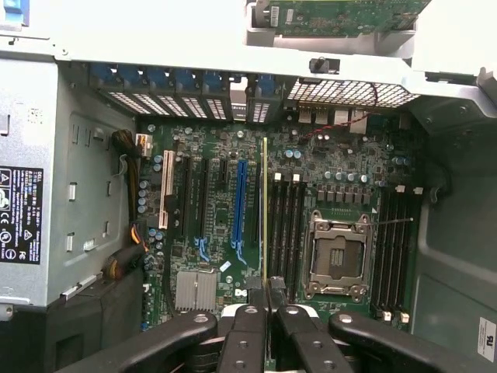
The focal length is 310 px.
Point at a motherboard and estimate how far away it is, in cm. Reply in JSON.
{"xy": [331, 194], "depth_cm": 34.2}
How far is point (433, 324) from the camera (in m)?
0.315
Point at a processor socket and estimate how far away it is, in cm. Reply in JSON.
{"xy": [337, 250], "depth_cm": 34.9}
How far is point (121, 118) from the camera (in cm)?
30.6
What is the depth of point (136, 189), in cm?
33.9
